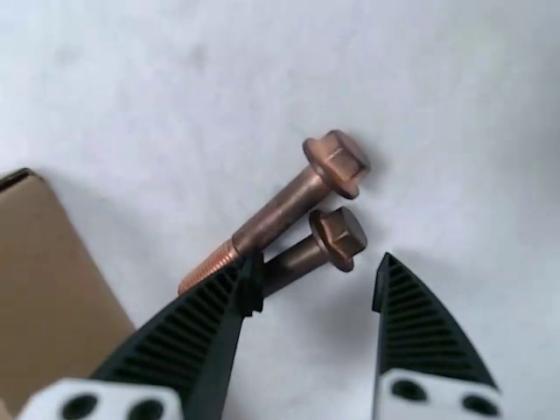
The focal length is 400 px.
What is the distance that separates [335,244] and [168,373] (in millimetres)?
52

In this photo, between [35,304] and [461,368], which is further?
[35,304]

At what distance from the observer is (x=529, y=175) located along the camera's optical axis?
11.2 centimetres

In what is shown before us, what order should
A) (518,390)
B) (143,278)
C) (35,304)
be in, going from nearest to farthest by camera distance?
(35,304) → (143,278) → (518,390)

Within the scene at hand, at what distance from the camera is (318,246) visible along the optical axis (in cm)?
11.2

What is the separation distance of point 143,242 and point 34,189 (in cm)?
3.2

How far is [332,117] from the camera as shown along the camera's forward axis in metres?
0.10

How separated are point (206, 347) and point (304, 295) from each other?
0.05m

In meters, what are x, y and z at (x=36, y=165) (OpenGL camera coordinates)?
(-0.066, 0.011, -0.111)

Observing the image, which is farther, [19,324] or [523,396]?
[523,396]

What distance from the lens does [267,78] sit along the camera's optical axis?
0.330ft

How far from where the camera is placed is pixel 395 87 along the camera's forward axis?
0.333 ft

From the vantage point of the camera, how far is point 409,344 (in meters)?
0.09

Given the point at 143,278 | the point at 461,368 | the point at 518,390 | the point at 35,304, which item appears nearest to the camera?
the point at 461,368

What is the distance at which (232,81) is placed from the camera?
101 millimetres

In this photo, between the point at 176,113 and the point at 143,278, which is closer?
the point at 176,113

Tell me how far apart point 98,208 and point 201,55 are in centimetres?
5.4

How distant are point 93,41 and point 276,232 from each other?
0.07 m

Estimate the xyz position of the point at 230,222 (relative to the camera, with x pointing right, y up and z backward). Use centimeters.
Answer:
(-1.3, -0.5, -11.8)

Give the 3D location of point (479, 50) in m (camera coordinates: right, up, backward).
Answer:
(0.051, 0.038, -0.098)

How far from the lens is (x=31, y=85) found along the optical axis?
3.99 inches

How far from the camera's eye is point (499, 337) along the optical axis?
13.8cm

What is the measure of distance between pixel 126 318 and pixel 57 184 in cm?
5.0
